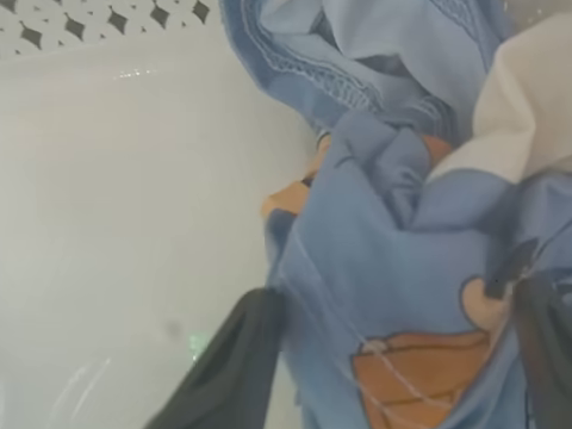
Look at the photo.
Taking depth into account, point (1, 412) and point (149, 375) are 46 millimeters apart.
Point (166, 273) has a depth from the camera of 207 millimeters.
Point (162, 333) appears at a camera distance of 207 millimeters.
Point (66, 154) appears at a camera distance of 208 millimeters.
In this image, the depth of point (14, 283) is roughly 209 millimeters.
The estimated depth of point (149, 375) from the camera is 206 millimeters.
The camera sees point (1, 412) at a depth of 208 millimeters.
